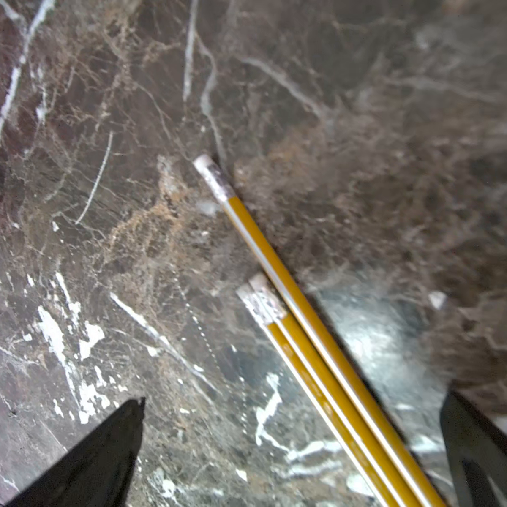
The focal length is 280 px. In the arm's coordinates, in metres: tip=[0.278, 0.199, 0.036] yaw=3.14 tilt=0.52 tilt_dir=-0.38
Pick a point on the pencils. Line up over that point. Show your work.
Pencils: at (318, 355)
Going straight down, the gripper lands at: (317, 374)
Gap right in the image: about -0.001 m
Gap up in the image: about 0.007 m
Image right, in the arm's axes = (cos(yaw), sin(yaw)) = (cos(3.14), sin(3.14)) = (-1.000, 0.002)
Image up, in the arm's axes = (-sin(yaw), cos(yaw)) = (-0.002, -1.000)
Move = gap right * image right + gap up * image up = -0.001 * (-1.000, 0.002) + 0.007 * (-0.002, -1.000) = (0.001, -0.007) m
New position = tip + move = (0.278, 0.199) + (0.001, -0.007) = (0.279, 0.192) m
Length of the move = sqrt(0.001^2 + (-0.007)^2) = 0.007 m
Already lined up (within 0.02 m)? 0.007 < 0.02, so yes
